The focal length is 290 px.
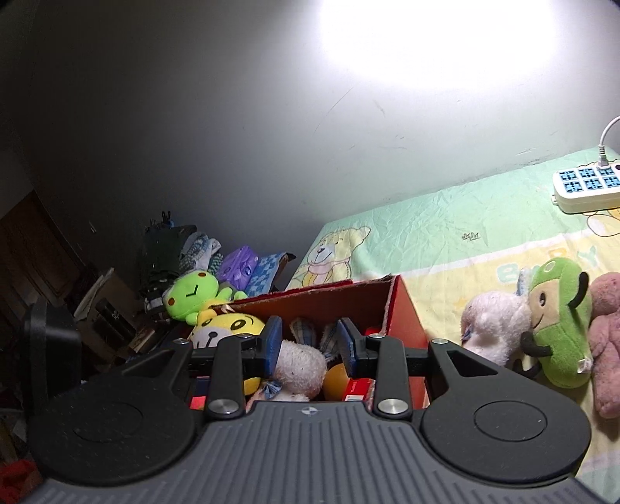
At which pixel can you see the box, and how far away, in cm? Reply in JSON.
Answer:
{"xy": [403, 310], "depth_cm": 25.2}

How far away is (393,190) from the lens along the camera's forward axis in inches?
25.66

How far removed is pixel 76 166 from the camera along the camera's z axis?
1.110 m

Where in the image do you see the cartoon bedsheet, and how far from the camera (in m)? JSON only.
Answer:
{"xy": [446, 233], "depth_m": 0.476}

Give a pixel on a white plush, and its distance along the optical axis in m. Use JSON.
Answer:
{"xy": [492, 333], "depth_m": 0.208}

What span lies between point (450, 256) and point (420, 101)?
1.047 ft

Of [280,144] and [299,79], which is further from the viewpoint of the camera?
[280,144]

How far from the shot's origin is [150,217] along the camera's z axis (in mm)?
1091

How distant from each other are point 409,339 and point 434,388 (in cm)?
19.7

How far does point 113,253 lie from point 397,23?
1829 mm

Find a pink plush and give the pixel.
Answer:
(608, 341)

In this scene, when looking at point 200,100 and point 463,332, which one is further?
point 200,100

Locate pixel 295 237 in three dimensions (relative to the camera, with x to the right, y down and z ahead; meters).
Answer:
(-0.049, -0.042, 0.864)

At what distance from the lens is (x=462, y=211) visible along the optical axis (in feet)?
1.623

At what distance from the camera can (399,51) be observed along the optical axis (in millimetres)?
447

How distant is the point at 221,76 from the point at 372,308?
0.657 metres

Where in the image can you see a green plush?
(562,322)

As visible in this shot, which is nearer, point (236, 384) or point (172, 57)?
point (236, 384)

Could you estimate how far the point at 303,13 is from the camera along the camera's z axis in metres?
0.449

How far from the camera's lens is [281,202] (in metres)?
0.798

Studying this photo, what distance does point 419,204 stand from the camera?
600 mm

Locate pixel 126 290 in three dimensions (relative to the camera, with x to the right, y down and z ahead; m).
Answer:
(-0.851, 0.177, 1.124)
